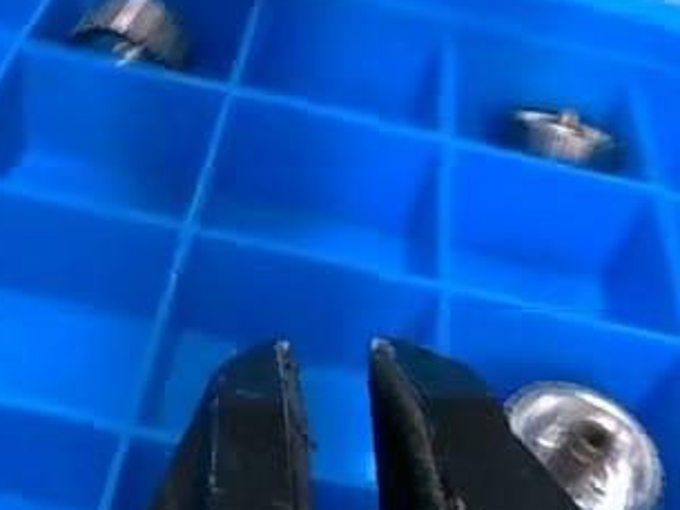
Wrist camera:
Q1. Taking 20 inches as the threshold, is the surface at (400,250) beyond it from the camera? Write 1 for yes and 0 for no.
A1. 0

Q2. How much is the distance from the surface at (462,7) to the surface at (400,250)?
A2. Somewhere around 6.3 centimeters.

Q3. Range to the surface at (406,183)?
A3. 21.3 centimeters.

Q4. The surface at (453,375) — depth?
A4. Close to 8.6 centimeters.

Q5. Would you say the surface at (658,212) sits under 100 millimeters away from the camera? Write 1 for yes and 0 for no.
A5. 0

